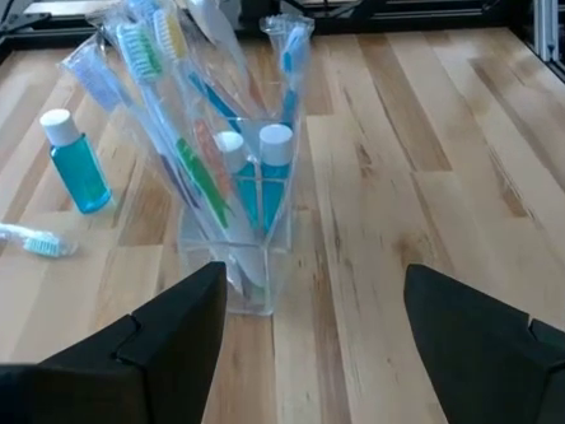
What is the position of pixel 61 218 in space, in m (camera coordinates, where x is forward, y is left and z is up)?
(0.364, 0.196, -0.006)

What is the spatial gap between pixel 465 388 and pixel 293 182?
0.316 m

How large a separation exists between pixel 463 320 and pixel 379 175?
1.065ft

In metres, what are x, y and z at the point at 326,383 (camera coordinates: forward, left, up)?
(0.259, -0.028, -0.109)

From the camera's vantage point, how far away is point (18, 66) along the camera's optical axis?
56.3 centimetres

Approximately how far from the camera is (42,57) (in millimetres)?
580

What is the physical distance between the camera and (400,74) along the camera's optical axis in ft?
1.714

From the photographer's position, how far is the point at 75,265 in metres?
0.328

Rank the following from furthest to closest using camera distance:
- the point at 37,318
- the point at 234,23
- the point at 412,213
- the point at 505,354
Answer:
the point at 234,23
the point at 412,213
the point at 37,318
the point at 505,354

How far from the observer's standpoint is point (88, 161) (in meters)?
0.344

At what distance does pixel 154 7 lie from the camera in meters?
0.218

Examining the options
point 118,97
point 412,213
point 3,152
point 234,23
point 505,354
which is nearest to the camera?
point 505,354

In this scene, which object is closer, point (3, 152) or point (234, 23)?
point (3, 152)

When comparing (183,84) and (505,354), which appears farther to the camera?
(183,84)

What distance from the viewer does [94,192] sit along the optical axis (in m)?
0.361

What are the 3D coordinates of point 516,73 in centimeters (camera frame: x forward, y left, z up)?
(51.9, -29.5, 17.5)

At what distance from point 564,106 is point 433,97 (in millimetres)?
144

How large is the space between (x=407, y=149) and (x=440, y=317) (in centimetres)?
35.5

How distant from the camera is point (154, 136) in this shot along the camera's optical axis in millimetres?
231

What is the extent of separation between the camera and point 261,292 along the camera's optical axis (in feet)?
0.931

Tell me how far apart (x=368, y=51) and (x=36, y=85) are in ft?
1.446

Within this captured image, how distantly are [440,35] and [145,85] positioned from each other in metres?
0.524

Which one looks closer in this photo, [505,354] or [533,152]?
[505,354]
